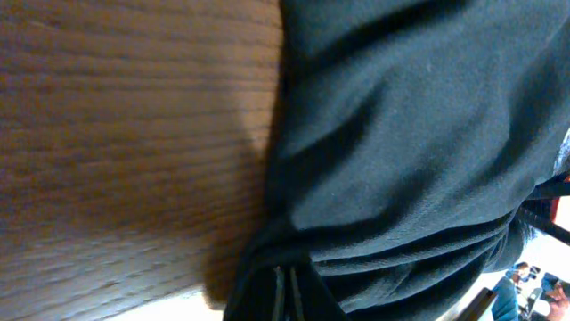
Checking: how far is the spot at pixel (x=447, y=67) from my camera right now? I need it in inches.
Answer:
3.8 inches.
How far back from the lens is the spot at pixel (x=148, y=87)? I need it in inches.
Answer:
2.3 inches.
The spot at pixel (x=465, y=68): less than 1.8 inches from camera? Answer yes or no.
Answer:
No.
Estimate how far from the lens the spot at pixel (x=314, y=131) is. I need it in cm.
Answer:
8.5 centimetres.
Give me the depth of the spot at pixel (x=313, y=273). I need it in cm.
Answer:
7.3 centimetres.
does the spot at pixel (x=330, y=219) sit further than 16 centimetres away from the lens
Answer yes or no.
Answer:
No.
